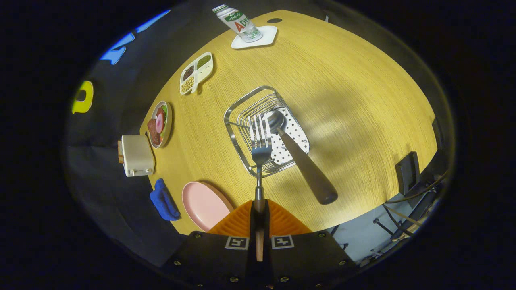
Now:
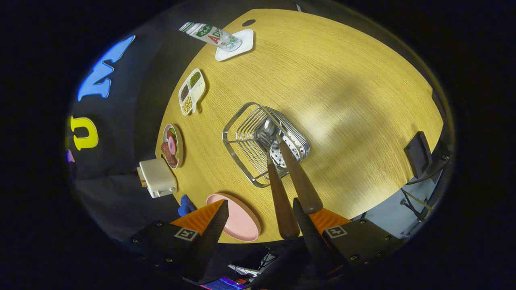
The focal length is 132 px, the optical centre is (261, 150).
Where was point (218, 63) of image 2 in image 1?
[232, 50]
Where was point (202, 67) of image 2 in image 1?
[214, 51]
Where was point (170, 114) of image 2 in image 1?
[167, 91]
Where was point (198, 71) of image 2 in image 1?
[209, 54]
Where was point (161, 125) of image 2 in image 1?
[154, 101]
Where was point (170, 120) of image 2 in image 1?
[165, 97]
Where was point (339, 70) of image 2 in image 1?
[351, 80]
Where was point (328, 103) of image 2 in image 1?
[334, 108]
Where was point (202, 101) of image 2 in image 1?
[204, 83]
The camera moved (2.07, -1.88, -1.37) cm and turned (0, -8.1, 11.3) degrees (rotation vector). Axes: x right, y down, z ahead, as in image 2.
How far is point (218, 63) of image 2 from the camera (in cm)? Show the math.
Match in image 1: (232, 50)
Lens distortion: too large to triangulate
Depth ~ 29.4 cm
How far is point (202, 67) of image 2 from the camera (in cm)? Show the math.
Match in image 1: (214, 51)
Lens distortion: too large to triangulate
Depth ~ 33.4 cm
